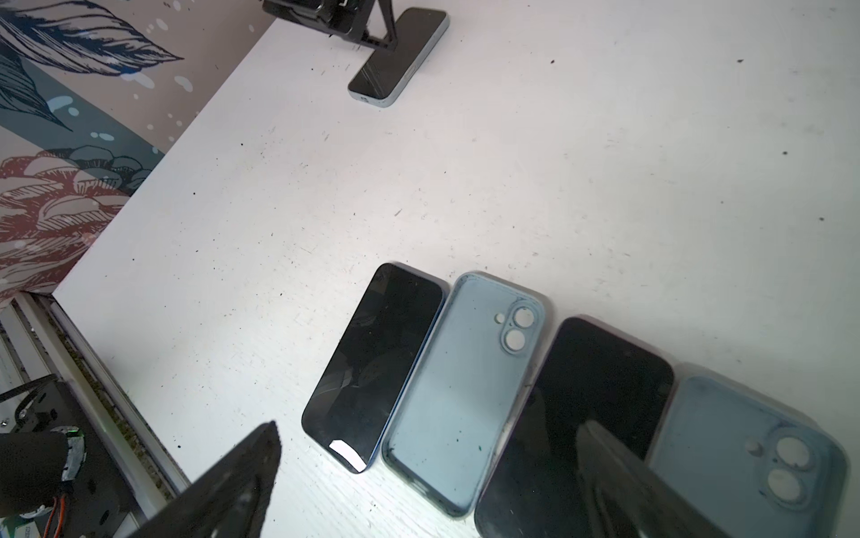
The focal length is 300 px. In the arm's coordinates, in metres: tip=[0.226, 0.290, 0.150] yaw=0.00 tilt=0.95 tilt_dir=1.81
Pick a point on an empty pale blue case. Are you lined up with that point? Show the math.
Empty pale blue case: pixel (460, 396)
Spot straight below the gripper: (485, 426)
Offset right in the picture ≈ -0.017 m
Offset up in the picture ≈ 0.019 m
Picture right, in the arm's axes = (cos(yaw), sin(yaw)) = (cos(0.00), sin(0.00)) = (1.000, 0.000)
Picture up, in the arm's axes = (-sin(yaw), cos(yaw)) = (0.000, 1.000)
Move = offset right · picture right + offset up · picture up = -0.017 · (1.000, 0.000) + 0.019 · (0.000, 1.000) = (-0.017, 0.019) m
Goal = tip + move = (0.226, 0.290) + (-0.017, 0.019) = (0.209, 0.309) m
Distance to move = √((-0.017)² + 0.019²) = 0.025 m
Lined up (within 0.02 m)? 0.025 ≥ 0.02, so no
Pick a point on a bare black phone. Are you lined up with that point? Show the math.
Bare black phone: pixel (372, 368)
Spot straight below the gripper: (485, 426)
Offset right in the picture ≈ -0.087 m
Offset up in the picture ≈ 0.039 m
Picture right, in the arm's axes = (cos(yaw), sin(yaw)) = (cos(0.00), sin(0.00)) = (1.000, 0.000)
Picture up, in the arm's axes = (-sin(yaw), cos(yaw)) = (0.000, 1.000)
Move = offset right · picture right + offset up · picture up = -0.087 · (1.000, 0.000) + 0.039 · (0.000, 1.000) = (-0.087, 0.039) m
Goal = tip + move = (0.226, 0.290) + (-0.087, 0.039) = (0.139, 0.329) m
Distance to move = √((-0.087)² + 0.039²) = 0.095 m
Lined up (within 0.02 m)? 0.095 ≥ 0.02, so no
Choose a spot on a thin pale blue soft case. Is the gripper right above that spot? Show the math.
Thin pale blue soft case: pixel (419, 65)
Spot straight below the gripper: (485, 426)
Offset right in the picture ≈ -0.050 m
Offset up in the picture ≈ 0.379 m
Picture right, in the arm's axes = (cos(yaw), sin(yaw)) = (cos(0.00), sin(0.00)) = (1.000, 0.000)
Picture up, in the arm's axes = (-sin(yaw), cos(yaw)) = (0.000, 1.000)
Move = offset right · picture right + offset up · picture up = -0.050 · (1.000, 0.000) + 0.379 · (0.000, 1.000) = (-0.050, 0.379) m
Goal = tip + move = (0.226, 0.290) + (-0.050, 0.379) = (0.176, 0.669) m
Distance to move = √((-0.050)² + 0.379²) = 0.382 m
Lined up (within 0.02 m)? 0.382 ≥ 0.02, so no
